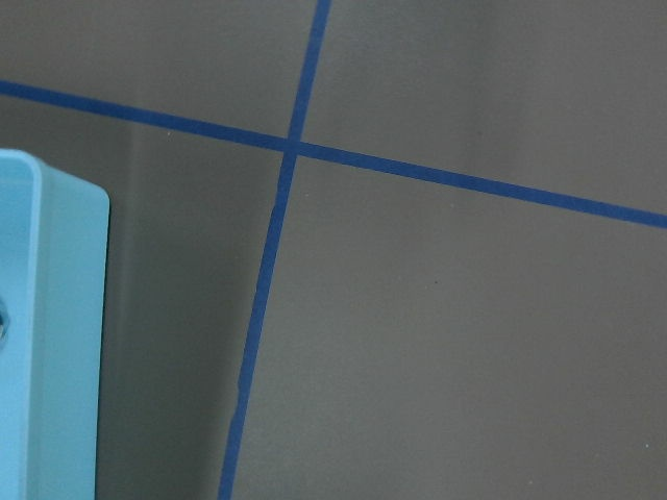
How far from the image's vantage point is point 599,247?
0.368 meters

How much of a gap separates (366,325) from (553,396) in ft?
0.509

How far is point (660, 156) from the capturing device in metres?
0.367

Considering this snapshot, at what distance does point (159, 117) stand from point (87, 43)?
0.078 metres

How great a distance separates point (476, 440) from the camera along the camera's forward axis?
1.215 ft

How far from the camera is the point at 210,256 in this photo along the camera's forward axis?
365 mm

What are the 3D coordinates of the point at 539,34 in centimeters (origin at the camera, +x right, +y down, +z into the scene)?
(15.6, -16.2, 36.4)

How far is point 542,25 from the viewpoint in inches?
14.33

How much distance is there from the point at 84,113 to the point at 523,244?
347 mm

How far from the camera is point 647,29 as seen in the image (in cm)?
36.5

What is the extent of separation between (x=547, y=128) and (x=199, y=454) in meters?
0.364

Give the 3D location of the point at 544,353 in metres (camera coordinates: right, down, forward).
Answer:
(0.162, 0.081, 0.369)

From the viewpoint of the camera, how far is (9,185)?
350 millimetres

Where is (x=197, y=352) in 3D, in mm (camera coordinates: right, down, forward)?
(-104, 80, 366)

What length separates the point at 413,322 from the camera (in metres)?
0.368

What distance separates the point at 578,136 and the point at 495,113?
0.218 ft

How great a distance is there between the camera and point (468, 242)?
36.7 centimetres

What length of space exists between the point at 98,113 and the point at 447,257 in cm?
28.5
